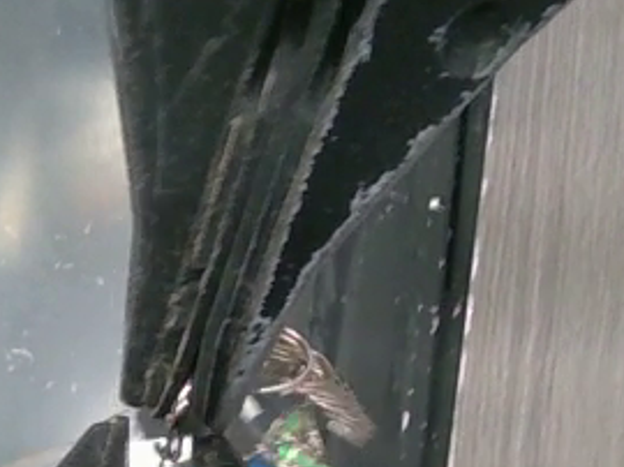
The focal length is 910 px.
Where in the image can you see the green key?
(301, 449)

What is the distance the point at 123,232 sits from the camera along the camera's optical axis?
0.463 metres

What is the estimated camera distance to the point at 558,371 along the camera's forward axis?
42.6 cm

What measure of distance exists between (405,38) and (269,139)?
19 millimetres

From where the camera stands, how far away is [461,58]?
9.3 cm

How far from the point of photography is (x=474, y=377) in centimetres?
42.9

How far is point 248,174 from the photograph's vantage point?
103 mm

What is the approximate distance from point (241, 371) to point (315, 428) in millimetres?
310

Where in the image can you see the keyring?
(322, 382)

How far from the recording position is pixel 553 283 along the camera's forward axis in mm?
437

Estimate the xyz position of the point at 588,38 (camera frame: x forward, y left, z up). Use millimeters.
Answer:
(463, -128, 90)

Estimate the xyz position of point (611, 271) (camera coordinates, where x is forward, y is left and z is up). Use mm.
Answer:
(435, -134, -19)

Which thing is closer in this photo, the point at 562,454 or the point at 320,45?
the point at 320,45

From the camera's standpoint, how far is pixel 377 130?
9.9 cm

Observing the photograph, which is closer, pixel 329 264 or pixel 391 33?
pixel 391 33

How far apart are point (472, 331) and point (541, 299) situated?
0.034 m

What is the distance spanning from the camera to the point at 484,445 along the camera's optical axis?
1.383 feet

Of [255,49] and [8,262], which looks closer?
[255,49]

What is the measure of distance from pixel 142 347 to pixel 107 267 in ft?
1.126
